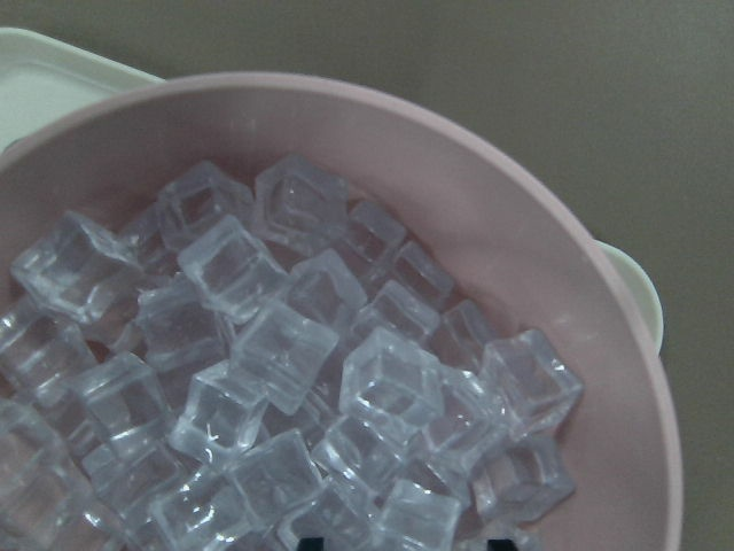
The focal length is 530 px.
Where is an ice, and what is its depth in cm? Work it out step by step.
Location: (299, 198)
Endpoints: (256, 187), (345, 223)
Size in pixels = √((345 − 256)² + (223 − 187)²) = 96 px
True size ≈ 3.0 cm
Depth = focal length × true size ÷ size in pixels = 530 × 3.0 ÷ 96 = 16.6 cm
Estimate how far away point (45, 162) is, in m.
0.127
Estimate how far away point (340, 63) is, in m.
0.221
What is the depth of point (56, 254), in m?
0.151
